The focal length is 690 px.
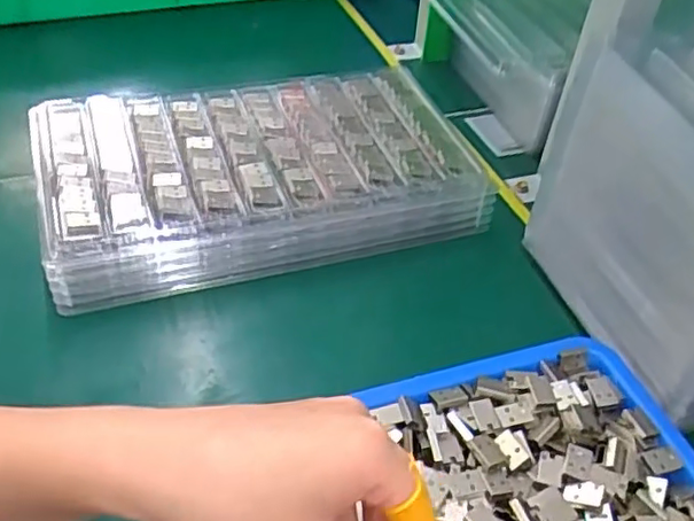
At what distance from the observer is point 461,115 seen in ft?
2.058

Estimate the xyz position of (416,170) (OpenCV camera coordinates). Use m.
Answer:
(0.049, -0.063, 0.487)

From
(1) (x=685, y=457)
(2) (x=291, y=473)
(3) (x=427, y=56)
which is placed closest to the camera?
(2) (x=291, y=473)

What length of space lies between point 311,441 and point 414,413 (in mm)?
124

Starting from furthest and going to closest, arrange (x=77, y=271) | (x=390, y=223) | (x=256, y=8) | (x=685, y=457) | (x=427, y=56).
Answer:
(x=256, y=8)
(x=427, y=56)
(x=390, y=223)
(x=77, y=271)
(x=685, y=457)

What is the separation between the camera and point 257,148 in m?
0.495

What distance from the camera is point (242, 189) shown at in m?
0.456

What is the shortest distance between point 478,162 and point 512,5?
246 mm

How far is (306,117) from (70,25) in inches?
13.25

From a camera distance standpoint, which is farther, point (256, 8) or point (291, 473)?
point (256, 8)

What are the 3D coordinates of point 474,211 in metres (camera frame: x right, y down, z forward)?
(0.090, -0.034, 0.488)

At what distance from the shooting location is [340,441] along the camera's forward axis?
0.823 ft

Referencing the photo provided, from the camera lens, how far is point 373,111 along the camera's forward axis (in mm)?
528

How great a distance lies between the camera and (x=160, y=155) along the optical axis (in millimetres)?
478

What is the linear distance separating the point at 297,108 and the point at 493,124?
183mm

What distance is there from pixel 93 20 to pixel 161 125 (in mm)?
293

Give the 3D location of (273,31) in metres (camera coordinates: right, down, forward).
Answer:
(-0.079, -0.246, 0.746)

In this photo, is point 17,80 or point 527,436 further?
point 17,80

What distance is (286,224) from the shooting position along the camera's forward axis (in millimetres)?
441

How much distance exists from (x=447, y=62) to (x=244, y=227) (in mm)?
332

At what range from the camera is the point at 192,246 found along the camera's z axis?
0.428 metres

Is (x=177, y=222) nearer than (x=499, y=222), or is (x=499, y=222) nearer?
(x=177, y=222)

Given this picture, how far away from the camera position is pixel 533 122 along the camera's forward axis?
586 millimetres
